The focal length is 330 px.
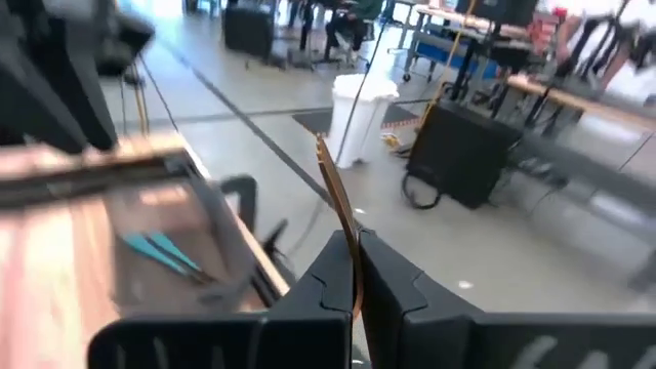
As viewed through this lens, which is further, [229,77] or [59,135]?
[229,77]

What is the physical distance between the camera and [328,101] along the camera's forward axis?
3523mm

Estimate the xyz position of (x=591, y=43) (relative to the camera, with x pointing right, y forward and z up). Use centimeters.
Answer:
(176.1, 217.9, 94.5)

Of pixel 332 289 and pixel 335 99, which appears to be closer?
pixel 332 289

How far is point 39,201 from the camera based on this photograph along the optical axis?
0.480 meters

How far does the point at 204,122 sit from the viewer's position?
8.633ft

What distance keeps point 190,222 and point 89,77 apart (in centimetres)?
35.1

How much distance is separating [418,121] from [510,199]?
1.334 meters

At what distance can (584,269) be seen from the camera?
74.76 inches

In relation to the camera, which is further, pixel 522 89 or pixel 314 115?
pixel 314 115

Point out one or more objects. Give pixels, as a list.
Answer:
- short length (330,179)

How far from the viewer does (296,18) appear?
180.06 inches

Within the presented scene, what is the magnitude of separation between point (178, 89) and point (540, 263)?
123.66 inches

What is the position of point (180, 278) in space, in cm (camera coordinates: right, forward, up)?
(-18.5, 42.3, -11.8)

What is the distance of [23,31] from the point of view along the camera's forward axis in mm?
173

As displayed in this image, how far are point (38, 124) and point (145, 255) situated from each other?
330 millimetres

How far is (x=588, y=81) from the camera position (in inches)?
87.73

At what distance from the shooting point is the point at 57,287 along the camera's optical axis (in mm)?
384
